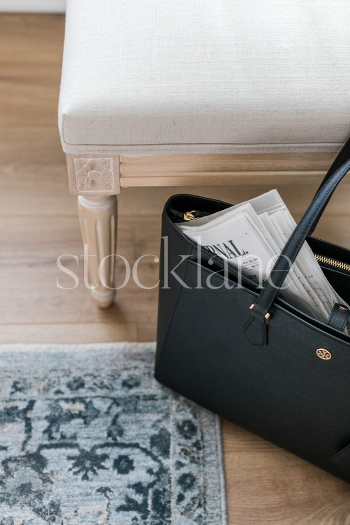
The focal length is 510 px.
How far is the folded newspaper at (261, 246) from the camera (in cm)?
55.1
